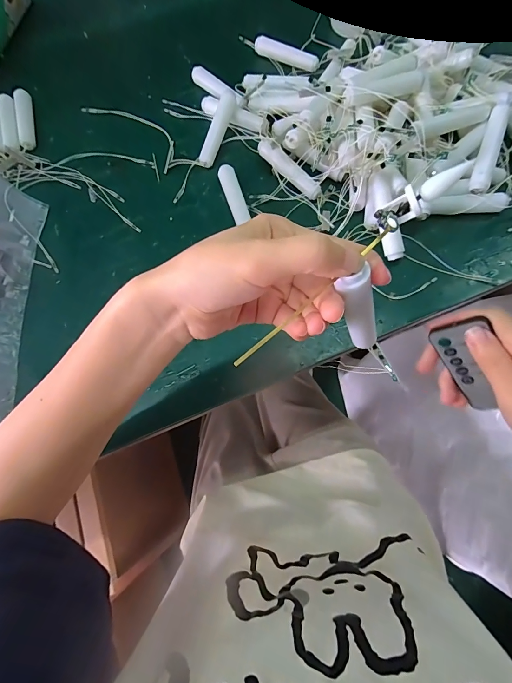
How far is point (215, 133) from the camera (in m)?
0.388
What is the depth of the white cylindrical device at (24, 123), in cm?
42.5
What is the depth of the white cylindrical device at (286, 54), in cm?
43.4
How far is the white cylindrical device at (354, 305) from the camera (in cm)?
20.0
